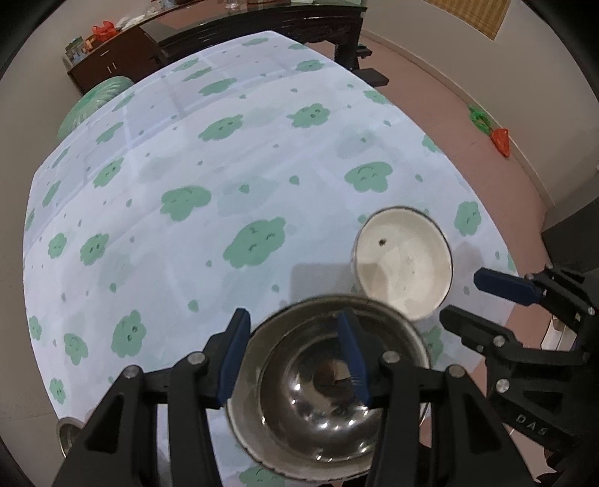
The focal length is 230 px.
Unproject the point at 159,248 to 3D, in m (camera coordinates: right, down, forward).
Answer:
(-0.154, -0.009, 0.233)

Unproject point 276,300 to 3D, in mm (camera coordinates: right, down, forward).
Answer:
(-16, 43, 221)

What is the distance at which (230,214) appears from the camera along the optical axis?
0.245 m

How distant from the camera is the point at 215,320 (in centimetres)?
21.5

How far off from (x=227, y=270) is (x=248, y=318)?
0.407ft

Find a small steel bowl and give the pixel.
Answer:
(65,430)

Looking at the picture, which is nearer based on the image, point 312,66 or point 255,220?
point 255,220

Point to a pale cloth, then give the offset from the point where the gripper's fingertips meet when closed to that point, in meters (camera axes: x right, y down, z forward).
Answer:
[224, 187], offset (-0.081, -0.116, 0.123)

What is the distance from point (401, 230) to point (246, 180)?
0.609 feet

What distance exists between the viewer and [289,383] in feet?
0.525

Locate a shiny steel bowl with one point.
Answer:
(321, 393)

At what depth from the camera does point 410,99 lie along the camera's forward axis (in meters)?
1.446

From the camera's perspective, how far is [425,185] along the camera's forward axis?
0.259 m

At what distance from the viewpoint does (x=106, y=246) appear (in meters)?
0.231

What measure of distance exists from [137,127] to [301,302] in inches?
16.10

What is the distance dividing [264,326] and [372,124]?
0.309 metres

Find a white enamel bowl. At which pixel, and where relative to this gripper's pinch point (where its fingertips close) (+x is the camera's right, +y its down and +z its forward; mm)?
(404, 262), offset (123, -28, 101)

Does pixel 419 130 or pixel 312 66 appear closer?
pixel 419 130

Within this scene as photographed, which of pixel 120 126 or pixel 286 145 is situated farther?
pixel 120 126

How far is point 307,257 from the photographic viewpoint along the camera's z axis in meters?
0.233

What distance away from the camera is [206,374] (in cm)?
7.1
